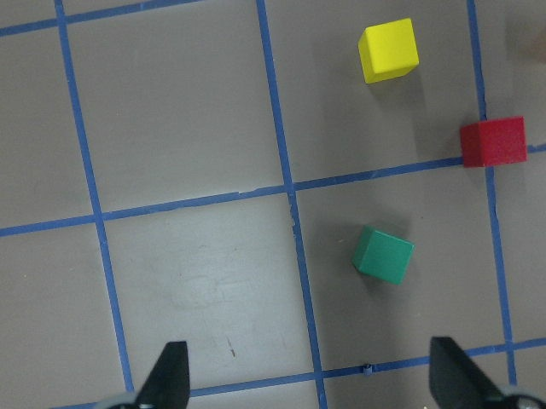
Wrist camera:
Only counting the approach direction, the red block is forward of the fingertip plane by 28 centimetres.
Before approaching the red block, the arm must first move 22 centimetres right and 10 centimetres up.
